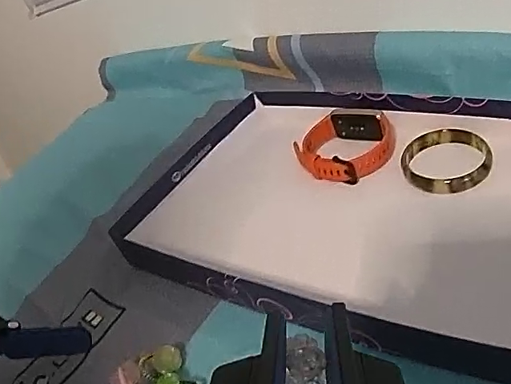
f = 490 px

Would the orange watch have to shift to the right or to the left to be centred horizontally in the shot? left
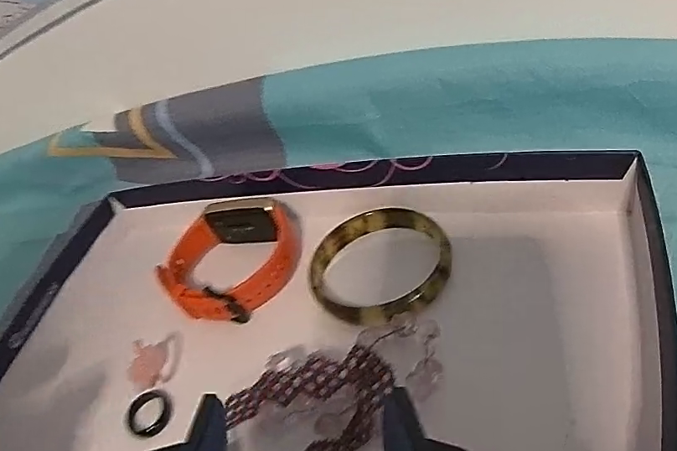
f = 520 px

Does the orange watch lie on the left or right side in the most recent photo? left
